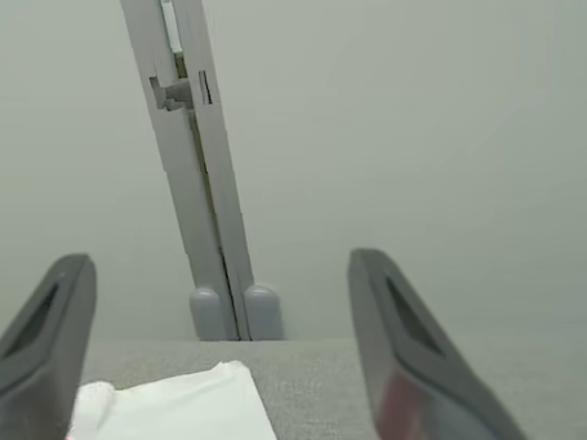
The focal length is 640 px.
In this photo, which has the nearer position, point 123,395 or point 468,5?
point 123,395

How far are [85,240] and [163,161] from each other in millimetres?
157

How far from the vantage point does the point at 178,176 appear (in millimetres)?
714

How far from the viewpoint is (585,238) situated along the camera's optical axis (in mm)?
685

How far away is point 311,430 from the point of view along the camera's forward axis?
37.8 cm

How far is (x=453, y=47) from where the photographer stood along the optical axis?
0.61 meters

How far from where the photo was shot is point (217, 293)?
781 millimetres

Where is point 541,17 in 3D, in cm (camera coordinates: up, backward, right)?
(17.9, -59.5, 21.6)

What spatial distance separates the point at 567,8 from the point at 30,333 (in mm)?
606

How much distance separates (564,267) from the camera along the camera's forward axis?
2.305 ft

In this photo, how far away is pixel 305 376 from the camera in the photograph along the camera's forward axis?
1.403ft

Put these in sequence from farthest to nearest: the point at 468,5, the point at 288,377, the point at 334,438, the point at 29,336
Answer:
the point at 468,5
the point at 288,377
the point at 334,438
the point at 29,336

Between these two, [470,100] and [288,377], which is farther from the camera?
[470,100]

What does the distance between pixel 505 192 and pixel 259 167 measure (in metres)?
0.25

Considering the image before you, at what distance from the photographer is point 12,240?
78.1 cm

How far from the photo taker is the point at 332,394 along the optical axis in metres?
0.41

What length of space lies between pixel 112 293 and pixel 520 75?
527mm

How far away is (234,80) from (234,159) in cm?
8.8

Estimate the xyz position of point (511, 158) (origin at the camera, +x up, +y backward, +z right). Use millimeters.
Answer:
(60, -656, 210)

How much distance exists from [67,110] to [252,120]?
8.35 inches

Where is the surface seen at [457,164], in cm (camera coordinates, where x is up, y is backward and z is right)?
(5.5, -66.5, 16.1)

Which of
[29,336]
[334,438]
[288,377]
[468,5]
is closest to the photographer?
[29,336]

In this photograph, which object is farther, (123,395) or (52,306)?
(123,395)
